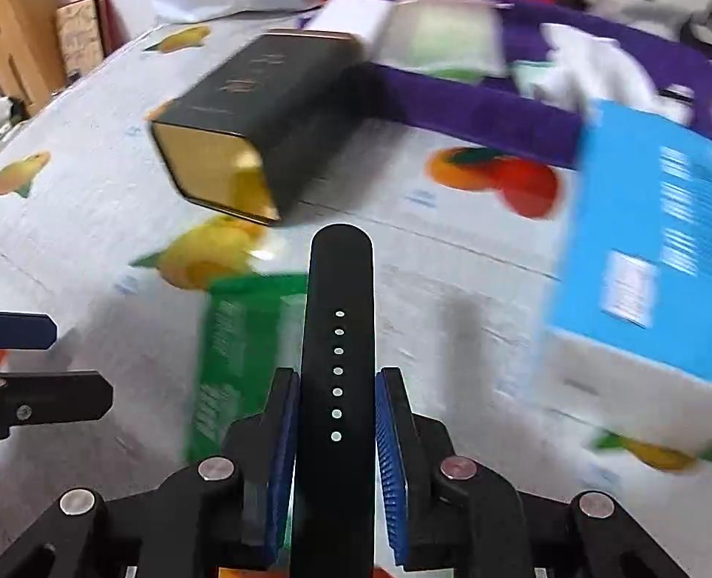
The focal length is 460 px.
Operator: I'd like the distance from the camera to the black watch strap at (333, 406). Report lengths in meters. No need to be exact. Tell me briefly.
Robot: Estimated at 0.11 m.
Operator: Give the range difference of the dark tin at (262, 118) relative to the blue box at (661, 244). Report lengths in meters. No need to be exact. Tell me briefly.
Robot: By about 0.06 m.
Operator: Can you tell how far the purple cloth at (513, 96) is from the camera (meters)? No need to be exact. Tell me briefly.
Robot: Roughly 0.24 m from the viewpoint.
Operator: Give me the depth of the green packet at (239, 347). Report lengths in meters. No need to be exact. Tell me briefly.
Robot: The green packet at (239, 347) sits about 0.20 m away.
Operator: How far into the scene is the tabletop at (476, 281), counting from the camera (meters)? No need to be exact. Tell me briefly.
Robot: The camera is 0.21 m from the tabletop at (476, 281).
